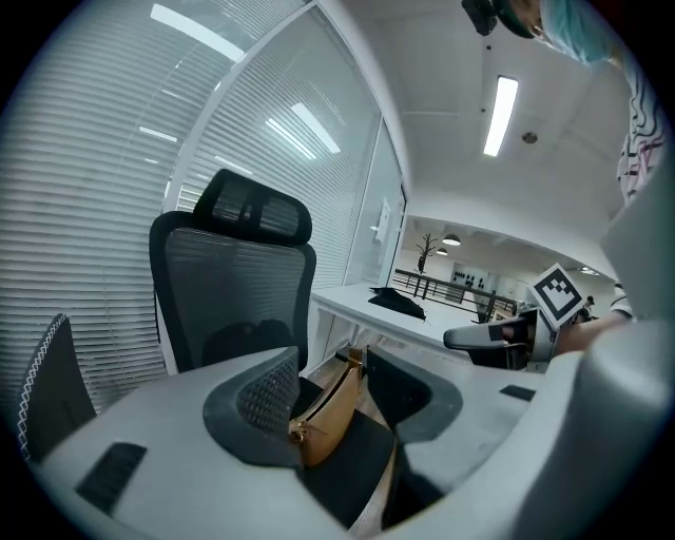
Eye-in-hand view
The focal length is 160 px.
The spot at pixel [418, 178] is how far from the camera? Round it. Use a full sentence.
Along the camera's viewing axis, the spot at pixel [418, 178] is 113in out.
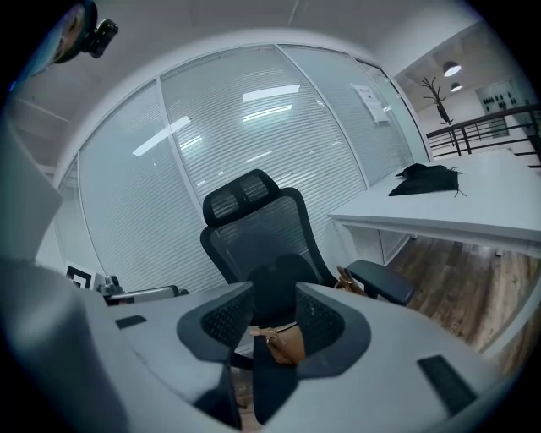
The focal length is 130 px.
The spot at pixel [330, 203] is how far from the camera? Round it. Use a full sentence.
Along the camera's viewing axis, the spot at pixel [330, 203] is 31in out.
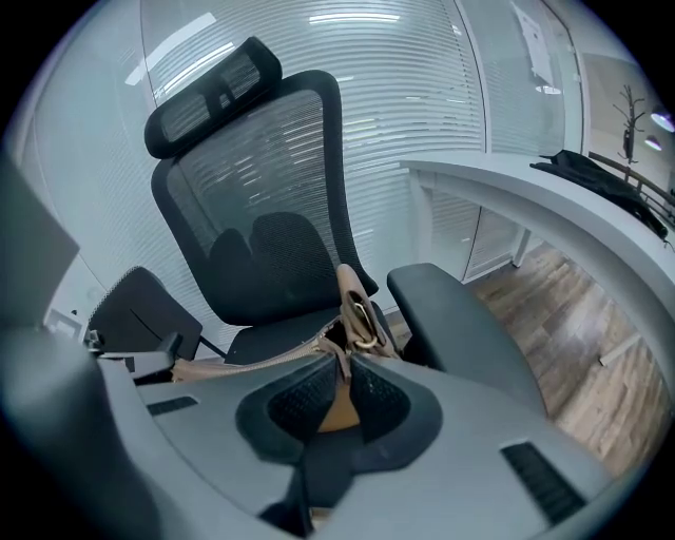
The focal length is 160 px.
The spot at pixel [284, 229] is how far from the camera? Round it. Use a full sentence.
Along the camera's viewing axis, the spot at pixel [284, 229] is 13in out.
